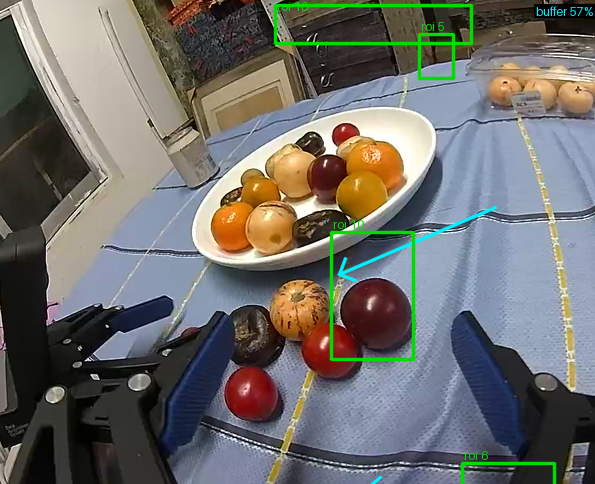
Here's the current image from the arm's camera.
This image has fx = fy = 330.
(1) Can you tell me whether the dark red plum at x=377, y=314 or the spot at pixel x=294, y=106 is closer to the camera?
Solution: dark red plum at x=377, y=314
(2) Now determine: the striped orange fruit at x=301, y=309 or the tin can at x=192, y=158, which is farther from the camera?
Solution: tin can
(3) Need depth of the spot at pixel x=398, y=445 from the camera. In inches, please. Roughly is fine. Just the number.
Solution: 5
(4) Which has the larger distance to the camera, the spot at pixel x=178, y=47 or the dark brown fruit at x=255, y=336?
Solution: spot at pixel x=178, y=47
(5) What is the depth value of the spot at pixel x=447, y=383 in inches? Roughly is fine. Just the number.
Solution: 6
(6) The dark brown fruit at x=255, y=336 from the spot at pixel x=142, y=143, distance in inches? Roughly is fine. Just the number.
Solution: 60
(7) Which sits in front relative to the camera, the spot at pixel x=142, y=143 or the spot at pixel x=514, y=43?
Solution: spot at pixel x=514, y=43
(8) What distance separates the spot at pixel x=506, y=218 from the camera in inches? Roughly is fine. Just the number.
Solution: 8
